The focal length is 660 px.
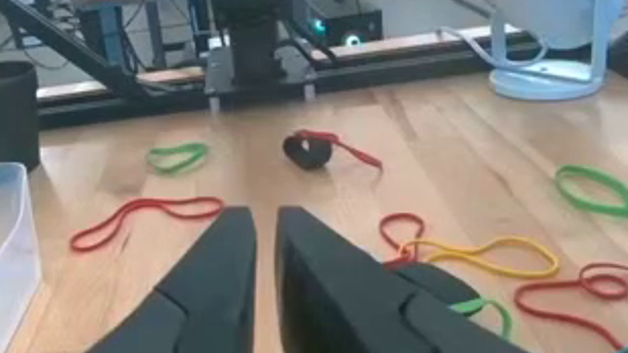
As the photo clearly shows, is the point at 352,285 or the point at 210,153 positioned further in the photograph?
the point at 210,153

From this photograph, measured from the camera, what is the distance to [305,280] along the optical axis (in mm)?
87

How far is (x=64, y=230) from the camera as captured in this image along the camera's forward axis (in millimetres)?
523

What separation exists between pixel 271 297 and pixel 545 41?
431 millimetres

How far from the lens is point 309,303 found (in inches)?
3.37

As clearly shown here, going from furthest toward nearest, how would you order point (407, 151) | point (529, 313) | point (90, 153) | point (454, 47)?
point (454, 47) → point (90, 153) → point (407, 151) → point (529, 313)

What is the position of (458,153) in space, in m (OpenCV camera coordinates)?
(0.123, -0.022, 0.609)

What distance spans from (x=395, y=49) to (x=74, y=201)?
1.463ft

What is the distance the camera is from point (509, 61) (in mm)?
747

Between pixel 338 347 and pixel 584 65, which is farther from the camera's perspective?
pixel 584 65

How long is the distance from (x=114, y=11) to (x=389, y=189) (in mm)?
1878

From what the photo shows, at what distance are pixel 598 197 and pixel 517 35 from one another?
1.038ft

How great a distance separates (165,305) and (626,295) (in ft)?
1.29

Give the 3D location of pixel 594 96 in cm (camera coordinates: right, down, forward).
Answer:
(27.6, -8.2, 71.1)

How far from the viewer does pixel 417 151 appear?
2.032 feet

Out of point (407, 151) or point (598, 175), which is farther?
point (407, 151)

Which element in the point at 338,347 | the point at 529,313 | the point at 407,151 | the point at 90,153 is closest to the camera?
the point at 338,347

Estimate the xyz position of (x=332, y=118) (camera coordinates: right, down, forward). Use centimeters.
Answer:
(1.7, -6.3, 71.5)

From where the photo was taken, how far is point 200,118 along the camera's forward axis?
74.9cm

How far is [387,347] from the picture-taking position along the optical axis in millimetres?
68

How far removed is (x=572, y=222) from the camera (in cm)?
49.1

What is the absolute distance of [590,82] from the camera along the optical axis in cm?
69.3

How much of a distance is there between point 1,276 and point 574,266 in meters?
0.35
